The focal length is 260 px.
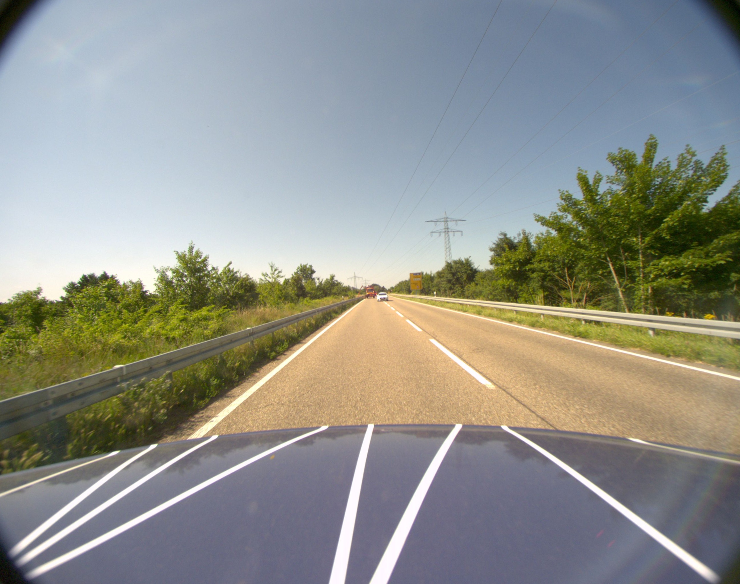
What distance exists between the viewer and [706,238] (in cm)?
1232

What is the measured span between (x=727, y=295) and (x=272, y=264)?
29.3 metres

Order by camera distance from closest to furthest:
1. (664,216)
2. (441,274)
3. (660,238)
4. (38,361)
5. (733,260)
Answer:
(38,361), (733,260), (664,216), (660,238), (441,274)

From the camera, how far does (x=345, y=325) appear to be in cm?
1305

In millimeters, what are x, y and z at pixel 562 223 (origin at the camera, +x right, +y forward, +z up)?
(10329, 14072, 3853)

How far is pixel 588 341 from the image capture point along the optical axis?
23.8ft

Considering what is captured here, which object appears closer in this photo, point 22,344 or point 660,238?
point 22,344

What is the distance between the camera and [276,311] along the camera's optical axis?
1919cm

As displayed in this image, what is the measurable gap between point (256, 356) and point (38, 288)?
9.62 m

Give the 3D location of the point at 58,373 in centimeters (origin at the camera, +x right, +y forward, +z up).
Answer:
(-645, 535, -161)

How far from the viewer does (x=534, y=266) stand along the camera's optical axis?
2120 centimetres

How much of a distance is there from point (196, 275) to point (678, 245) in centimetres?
2407

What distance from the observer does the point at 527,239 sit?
71.4 feet

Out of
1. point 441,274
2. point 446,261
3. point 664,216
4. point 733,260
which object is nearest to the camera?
point 733,260

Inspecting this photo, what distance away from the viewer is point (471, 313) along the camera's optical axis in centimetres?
1611

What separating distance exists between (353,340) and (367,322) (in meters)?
4.90

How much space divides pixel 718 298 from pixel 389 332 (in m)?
12.8

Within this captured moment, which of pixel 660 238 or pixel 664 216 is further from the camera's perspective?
pixel 660 238

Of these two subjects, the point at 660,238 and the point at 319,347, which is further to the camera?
the point at 660,238

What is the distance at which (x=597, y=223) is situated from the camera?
12.8 metres

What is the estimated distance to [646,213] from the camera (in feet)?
39.3

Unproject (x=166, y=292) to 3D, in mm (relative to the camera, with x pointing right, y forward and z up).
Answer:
(-11749, 14888, 101)

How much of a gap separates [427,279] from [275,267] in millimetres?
45363
